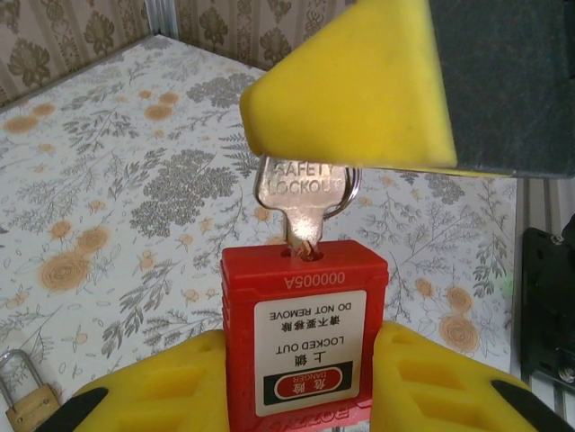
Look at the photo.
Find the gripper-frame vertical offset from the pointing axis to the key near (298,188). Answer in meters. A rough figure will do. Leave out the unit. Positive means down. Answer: -0.04
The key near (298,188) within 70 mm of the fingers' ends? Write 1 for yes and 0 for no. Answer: 1
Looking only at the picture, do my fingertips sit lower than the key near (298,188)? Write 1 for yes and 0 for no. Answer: 1
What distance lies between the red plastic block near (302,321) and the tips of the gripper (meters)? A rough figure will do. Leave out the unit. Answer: 0.02
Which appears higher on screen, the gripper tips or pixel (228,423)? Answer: the gripper tips
